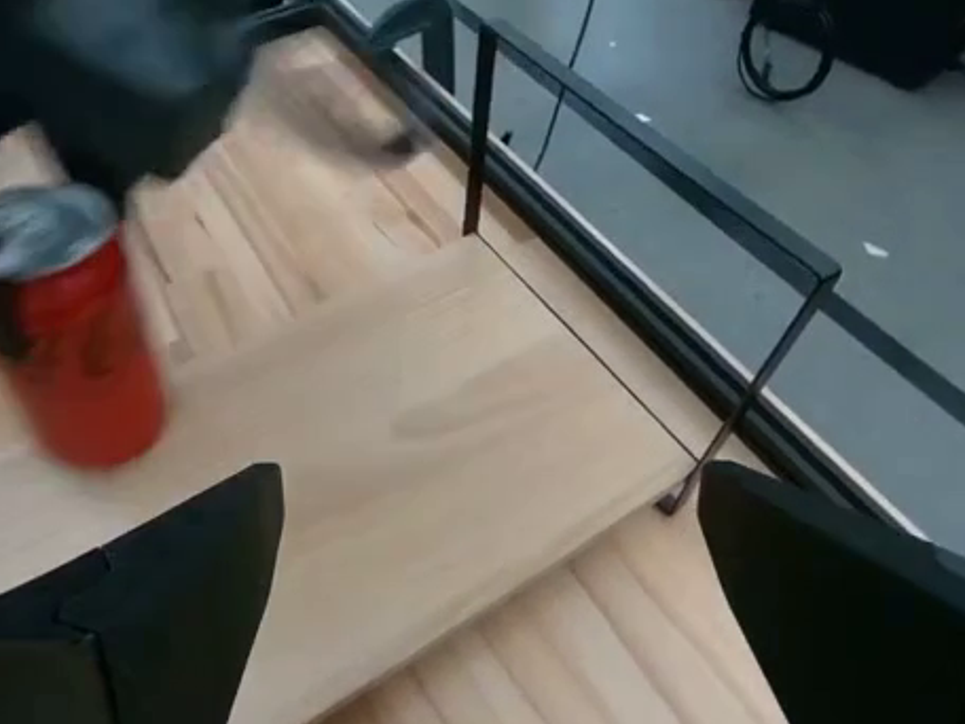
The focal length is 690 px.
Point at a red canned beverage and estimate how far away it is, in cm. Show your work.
Pixel: (85, 377)
Edges: (32, 188), (110, 465)
Apparent size = sqrt((110 - 32)^2 + (465 - 188)^2) = 288 px
Actual size: about 12.8 cm
Distance = focal length * actual size / apparent size = 690 * 12.8 / 288 = 30.7 cm
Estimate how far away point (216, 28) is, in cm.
20.1
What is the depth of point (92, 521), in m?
0.32
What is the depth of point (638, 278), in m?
0.44
